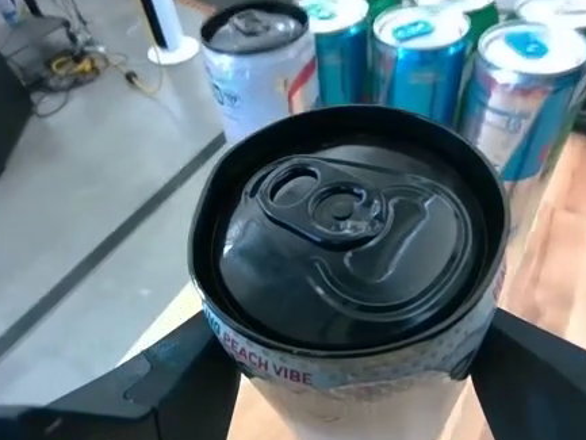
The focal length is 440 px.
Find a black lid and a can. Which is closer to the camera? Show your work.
Black lid: at (347, 237), depth ~ 7.8 cm
Can: at (257, 35), depth ~ 20.8 cm
Comparison: 7.8 < 20.8
Closer to the camera: black lid
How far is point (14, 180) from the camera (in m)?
1.975
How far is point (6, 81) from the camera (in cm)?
213.0
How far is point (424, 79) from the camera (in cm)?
23.5
